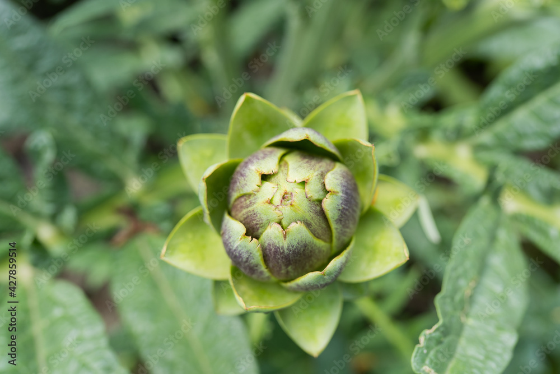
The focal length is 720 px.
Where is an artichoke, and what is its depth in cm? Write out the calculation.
Pixel: (289, 214)
Opposite edges: (287, 333), (293, 115)
Size in pixels = √((293 − 287)² + (333 − 115)²) = 218 px
Physical size ≈ 8.0 cm
Distance = focal length × physical size ÷ size in pixels = 720 × 8.0 ÷ 218 = 26.4 cm
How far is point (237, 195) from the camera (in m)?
0.262
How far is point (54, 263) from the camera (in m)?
0.332
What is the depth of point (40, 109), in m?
0.340
